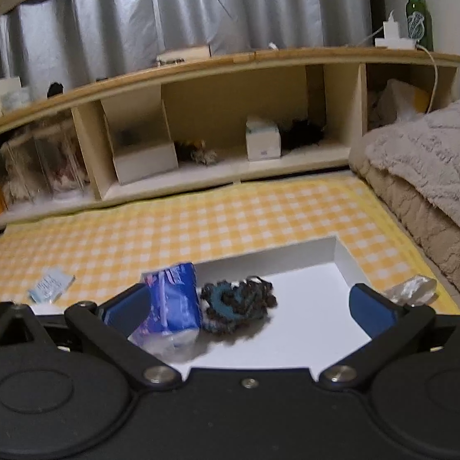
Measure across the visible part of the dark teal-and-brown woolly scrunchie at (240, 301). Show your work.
Physical size ≈ 6.5 cm
Edges: (235, 281), (240, 328)
Apparent size = √((240 − 235)² + (328 − 281)²) = 47 px
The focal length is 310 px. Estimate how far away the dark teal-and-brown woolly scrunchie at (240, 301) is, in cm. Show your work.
Distance = focal length × physical size / apparent size = 310 × 6.5 / 47 = 42.9 cm
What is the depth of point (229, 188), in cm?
74.1
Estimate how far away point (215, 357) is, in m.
0.366
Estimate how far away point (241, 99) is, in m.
0.908
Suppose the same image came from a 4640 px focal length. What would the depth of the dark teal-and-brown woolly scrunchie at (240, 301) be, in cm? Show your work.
Distance = focal length × physical size / apparent size = 4640 × 6.5 / 47 = 641.7 cm
